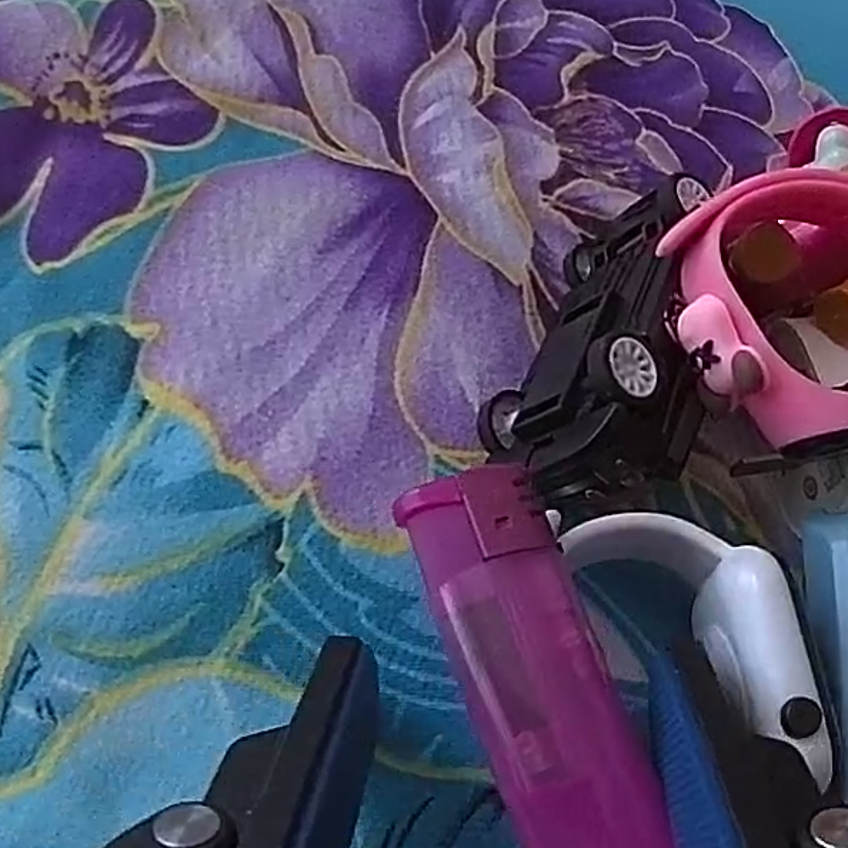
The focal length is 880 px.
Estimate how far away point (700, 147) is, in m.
0.214
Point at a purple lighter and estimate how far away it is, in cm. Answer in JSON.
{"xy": [547, 740], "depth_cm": 10.6}
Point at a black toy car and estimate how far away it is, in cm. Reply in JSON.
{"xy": [611, 361], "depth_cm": 13.1}
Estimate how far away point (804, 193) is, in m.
0.143
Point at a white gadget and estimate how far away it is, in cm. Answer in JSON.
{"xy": [754, 626], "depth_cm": 12.1}
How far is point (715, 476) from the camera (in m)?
0.167
